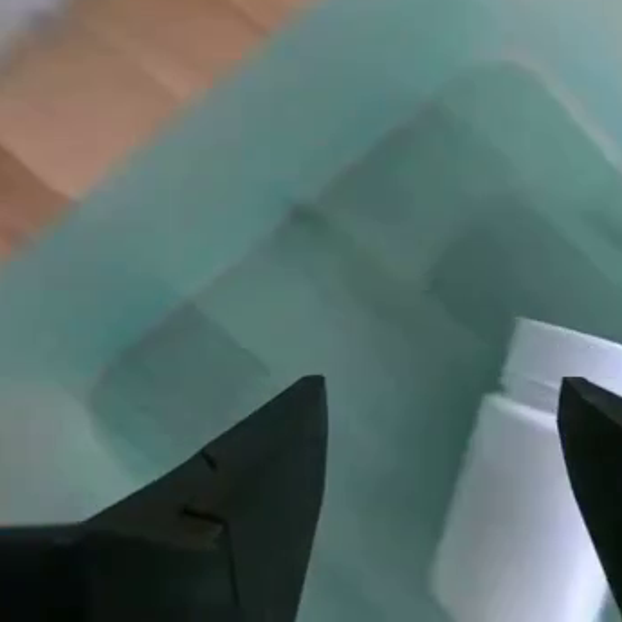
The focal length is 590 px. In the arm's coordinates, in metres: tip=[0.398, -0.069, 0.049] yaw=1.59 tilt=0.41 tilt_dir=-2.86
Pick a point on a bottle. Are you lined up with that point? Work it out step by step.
Bottle: pixel (516, 559)
Spot straight below the gripper: (456, 372)
Gap right in the picture ≈ 0.015 m
Gap up in the picture ≈ -0.045 m
Picture right, in the arm's axes = (cos(yaw), sin(yaw)) = (cos(1.59), sin(1.59)) = (-0.019, 1.000)
Picture up, in the arm's axes = (-sin(yaw), cos(yaw)) = (-1.000, -0.019)
Move = gap right × picture right + gap up × picture up = 0.015 × (-0.019, 1.000) + (-0.045) × (-1.000, -0.019) = (0.045, 0.016) m
Goal = tip + move = (0.398, -0.069) + (0.045, 0.016) = (0.443, -0.053) m
Distance to move = √(0.045² + 0.016²) = 0.048 m
Lined up (within 0.02 m)? 0.048 ≥ 0.02, so no
